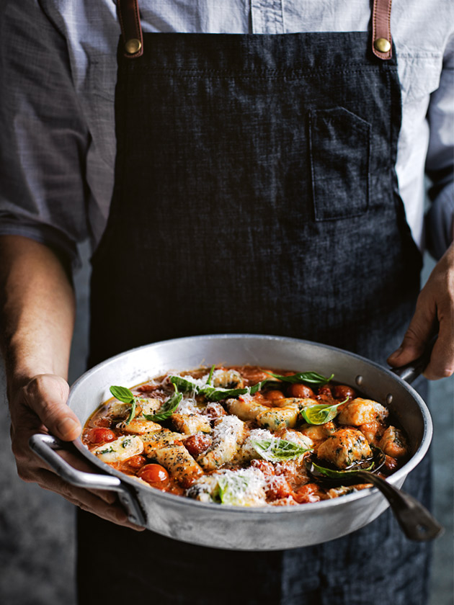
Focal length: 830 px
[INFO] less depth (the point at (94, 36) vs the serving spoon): The serving spoon.
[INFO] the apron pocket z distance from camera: 94.1 centimeters.
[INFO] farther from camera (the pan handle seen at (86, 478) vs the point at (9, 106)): The point at (9, 106).
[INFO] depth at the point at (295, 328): 99.2 centimeters.
